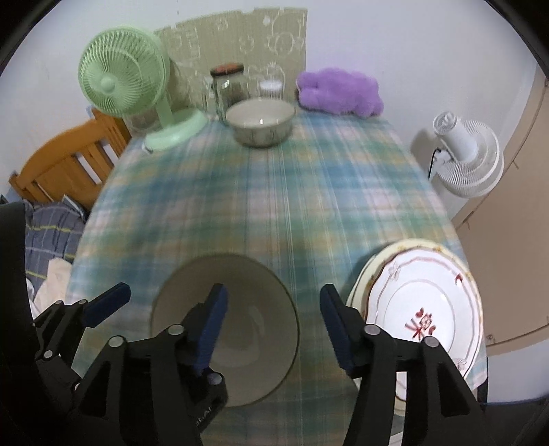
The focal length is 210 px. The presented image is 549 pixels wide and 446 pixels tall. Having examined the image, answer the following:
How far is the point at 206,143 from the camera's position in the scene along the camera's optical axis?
40.6cm

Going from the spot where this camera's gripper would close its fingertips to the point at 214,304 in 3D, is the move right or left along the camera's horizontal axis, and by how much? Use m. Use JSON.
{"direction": "left", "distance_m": 0.030}

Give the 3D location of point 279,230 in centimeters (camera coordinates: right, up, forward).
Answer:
(0.9, 0.6, 28.9)

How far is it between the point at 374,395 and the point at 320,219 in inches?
10.39

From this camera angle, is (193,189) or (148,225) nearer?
(148,225)

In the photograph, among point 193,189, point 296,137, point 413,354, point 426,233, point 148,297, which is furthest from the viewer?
point 296,137

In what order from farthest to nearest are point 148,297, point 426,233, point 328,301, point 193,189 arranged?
point 193,189 > point 426,233 > point 148,297 > point 328,301

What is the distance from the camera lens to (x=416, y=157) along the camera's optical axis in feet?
2.216

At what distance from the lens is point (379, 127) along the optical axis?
0.427 metres

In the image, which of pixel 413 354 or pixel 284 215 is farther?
pixel 284 215

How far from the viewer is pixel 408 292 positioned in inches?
8.06

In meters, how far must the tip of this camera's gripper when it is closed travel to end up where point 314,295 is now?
0.126

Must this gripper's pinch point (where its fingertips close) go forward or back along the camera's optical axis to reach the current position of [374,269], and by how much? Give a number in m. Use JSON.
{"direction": "forward", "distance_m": 0.080}

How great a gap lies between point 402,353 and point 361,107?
0.544 metres

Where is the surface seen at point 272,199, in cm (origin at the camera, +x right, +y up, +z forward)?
(-0.1, 5.3, 31.7)

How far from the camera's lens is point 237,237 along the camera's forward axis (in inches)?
11.25

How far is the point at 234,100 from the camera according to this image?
14.96 inches

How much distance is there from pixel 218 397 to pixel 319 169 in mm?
350

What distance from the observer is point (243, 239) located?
28.3cm

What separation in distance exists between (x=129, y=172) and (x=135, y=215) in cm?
15.1

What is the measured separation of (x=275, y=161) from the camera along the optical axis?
14.23 inches

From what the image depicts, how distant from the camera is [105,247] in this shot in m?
0.284

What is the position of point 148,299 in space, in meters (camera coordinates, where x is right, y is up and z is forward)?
(-0.168, -0.087, 0.241)

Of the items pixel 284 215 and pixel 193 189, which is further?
pixel 193 189

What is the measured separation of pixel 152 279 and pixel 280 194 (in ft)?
0.748

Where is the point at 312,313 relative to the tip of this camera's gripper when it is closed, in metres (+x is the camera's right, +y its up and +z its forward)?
(0.044, -0.054, 0.101)

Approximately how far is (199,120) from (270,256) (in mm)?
393
